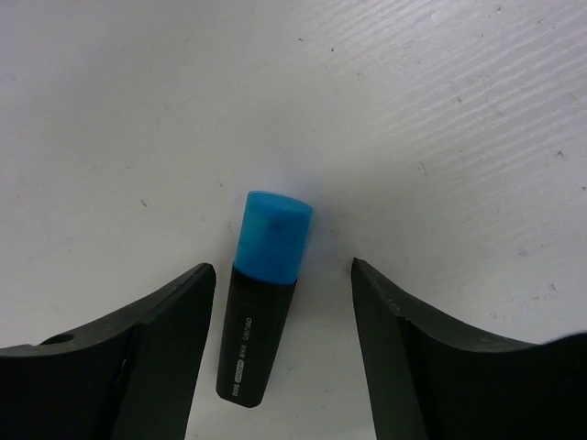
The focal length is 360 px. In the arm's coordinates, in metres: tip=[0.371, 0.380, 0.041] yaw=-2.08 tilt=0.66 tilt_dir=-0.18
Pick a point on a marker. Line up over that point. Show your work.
Marker: at (276, 220)
Going straight down, the gripper lands at: (282, 269)
Offset right in the picture ≈ 0.000 m
Offset up in the picture ≈ 0.022 m
Picture right, in the arm's axes = (cos(yaw), sin(yaw)) = (cos(-2.08), sin(-2.08)) = (-0.487, -0.873)
Picture up, in the arm's axes = (-sin(yaw), cos(yaw)) = (0.873, -0.487)
Move = offset right × picture right + offset up × picture up = 0.000 × (-0.487, -0.873) + 0.022 × (0.873, -0.487) = (0.019, -0.011) m
New position = tip + move = (0.371, 0.380) + (0.019, -0.011) = (0.390, 0.369) m
Length of the move = √(0.019² + (-0.011)²) = 0.022 m
Lined up already (within 0.02 m)? 0.022 ≥ 0.02, so no
